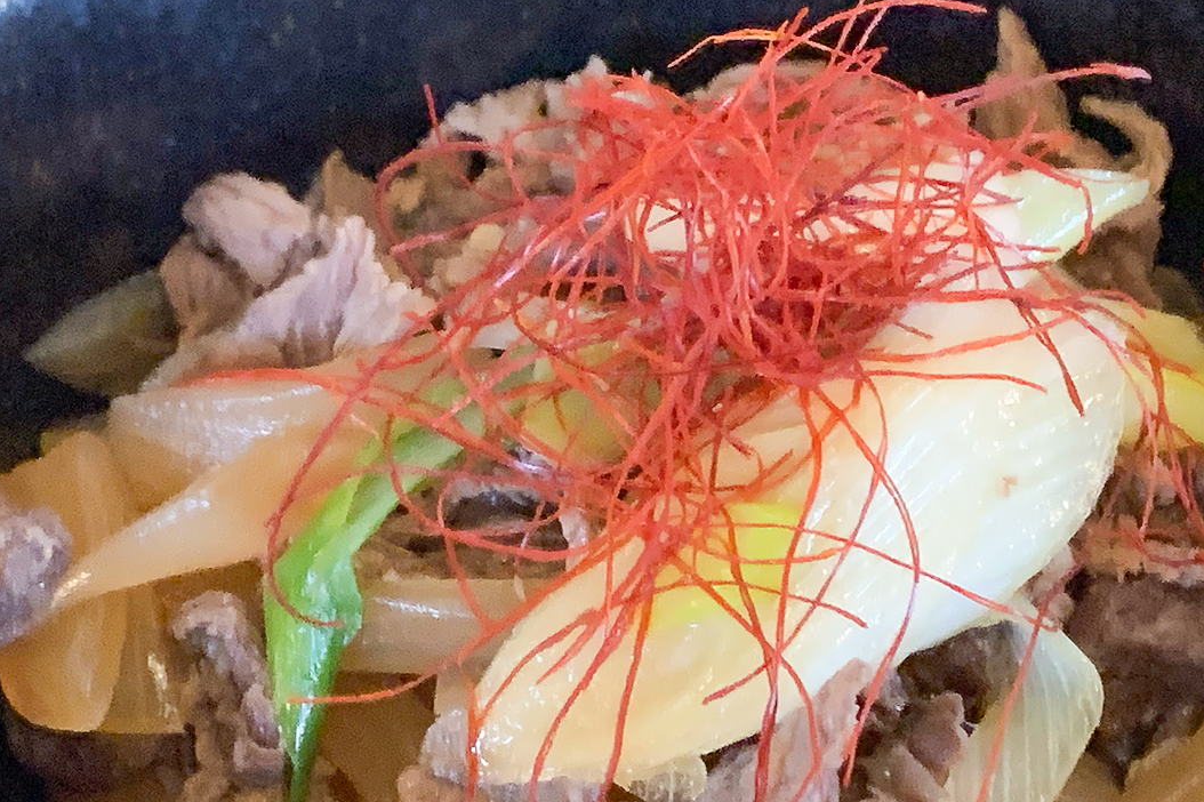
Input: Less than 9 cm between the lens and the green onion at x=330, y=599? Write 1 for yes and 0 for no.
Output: 0
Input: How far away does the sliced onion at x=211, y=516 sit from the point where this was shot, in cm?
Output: 20.1 cm
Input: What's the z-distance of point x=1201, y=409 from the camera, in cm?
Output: 21.1 cm
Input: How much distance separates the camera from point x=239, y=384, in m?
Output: 0.210 m
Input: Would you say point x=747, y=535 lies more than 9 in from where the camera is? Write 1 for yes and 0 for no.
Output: 0
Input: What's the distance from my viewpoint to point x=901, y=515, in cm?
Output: 18.9 cm
